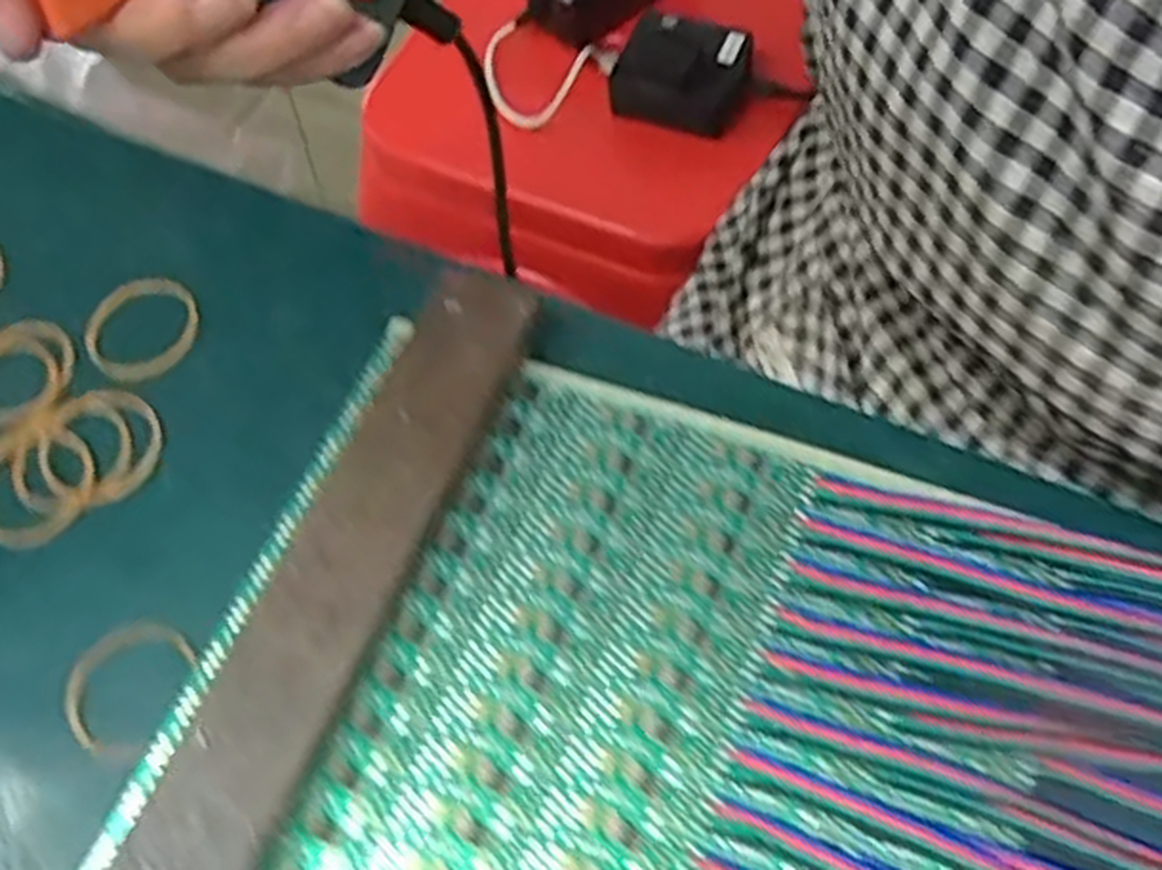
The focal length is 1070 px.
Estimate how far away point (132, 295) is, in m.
0.317
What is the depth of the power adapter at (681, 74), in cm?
69.7
